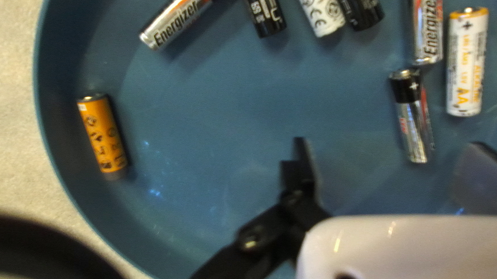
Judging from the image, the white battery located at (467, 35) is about 5.0 cm long.
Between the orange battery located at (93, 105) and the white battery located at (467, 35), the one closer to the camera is the white battery.
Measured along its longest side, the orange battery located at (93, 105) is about 4.9 cm.
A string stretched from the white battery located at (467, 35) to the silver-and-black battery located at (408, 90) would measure 3.2 cm.
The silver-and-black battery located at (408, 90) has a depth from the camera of 14.3 cm.
